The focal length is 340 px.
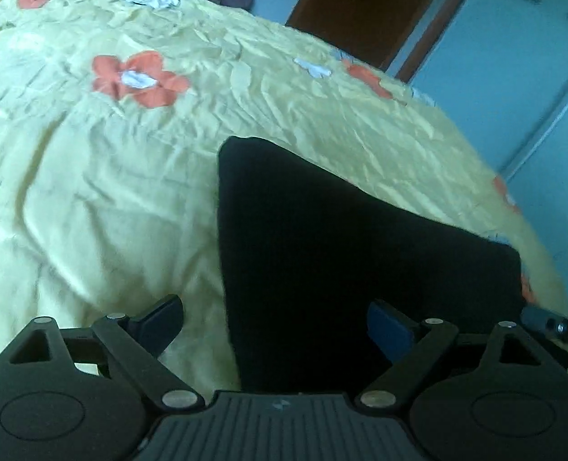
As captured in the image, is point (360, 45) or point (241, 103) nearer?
point (241, 103)

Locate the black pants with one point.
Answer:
(344, 253)

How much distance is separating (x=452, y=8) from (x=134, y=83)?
1448 millimetres

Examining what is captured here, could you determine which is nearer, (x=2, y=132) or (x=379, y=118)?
(x=2, y=132)

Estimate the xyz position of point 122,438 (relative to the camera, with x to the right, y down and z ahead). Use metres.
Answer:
(-0.029, 0.037, 0.046)

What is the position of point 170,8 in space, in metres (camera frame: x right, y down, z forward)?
(-0.166, -0.323, 0.392)

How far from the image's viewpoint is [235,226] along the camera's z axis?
17.5 cm

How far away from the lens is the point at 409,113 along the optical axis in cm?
48.2

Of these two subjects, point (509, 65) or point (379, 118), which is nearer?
point (379, 118)

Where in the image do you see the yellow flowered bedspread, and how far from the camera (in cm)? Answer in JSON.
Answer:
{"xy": [58, 172], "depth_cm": 15.1}

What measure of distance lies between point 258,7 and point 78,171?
2.29m

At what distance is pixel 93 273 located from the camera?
0.13m

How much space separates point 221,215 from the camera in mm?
180

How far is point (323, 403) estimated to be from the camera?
0.198 ft

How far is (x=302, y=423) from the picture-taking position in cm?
5.5

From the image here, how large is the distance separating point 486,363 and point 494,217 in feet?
1.31

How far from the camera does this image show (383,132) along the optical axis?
1.258 feet

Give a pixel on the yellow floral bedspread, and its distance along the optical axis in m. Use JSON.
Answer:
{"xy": [81, 190], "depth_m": 0.152}

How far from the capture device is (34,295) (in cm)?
10.7

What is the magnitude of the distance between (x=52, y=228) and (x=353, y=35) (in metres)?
2.47
